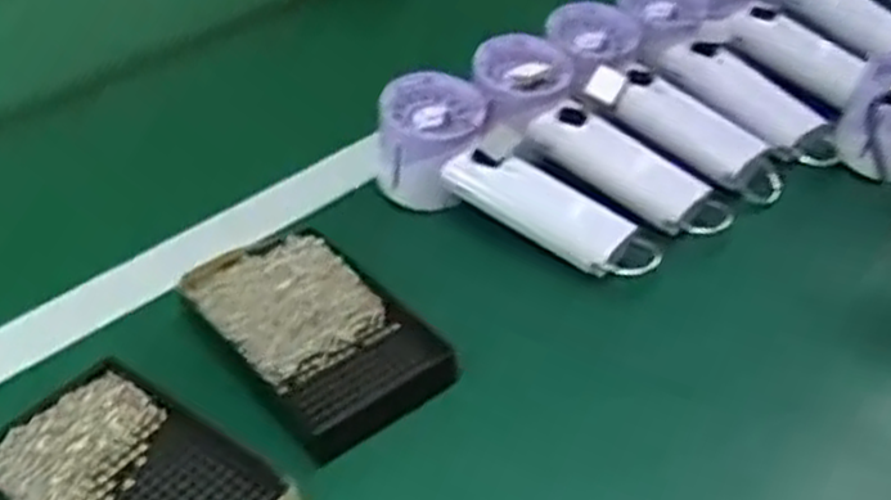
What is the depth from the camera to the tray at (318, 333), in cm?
55.2
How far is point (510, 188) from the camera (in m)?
0.599
